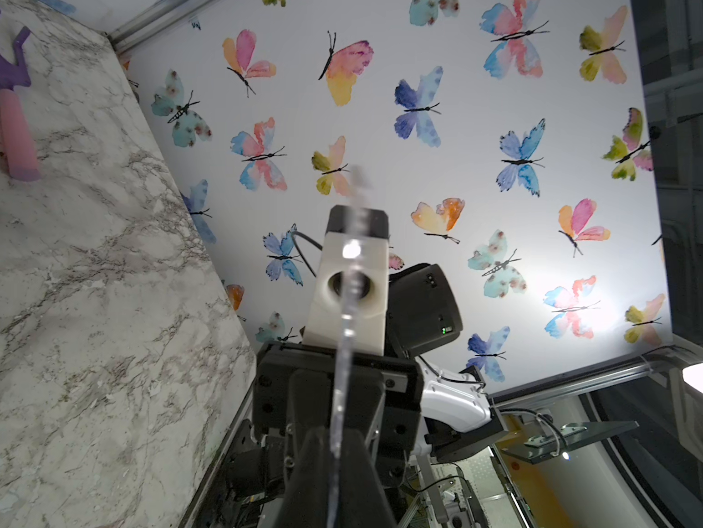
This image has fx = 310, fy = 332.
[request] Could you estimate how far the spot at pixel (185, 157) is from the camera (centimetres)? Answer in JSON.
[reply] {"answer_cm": 69.6}
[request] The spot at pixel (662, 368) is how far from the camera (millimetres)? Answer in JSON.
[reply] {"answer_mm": 751}
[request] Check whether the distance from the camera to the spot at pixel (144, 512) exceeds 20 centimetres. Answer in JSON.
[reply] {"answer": true}
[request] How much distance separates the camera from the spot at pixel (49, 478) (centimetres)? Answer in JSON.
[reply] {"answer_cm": 27.0}
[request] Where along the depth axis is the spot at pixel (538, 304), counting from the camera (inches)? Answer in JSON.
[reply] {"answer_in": 29.8}
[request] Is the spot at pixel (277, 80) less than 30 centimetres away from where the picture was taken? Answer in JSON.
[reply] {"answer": false}
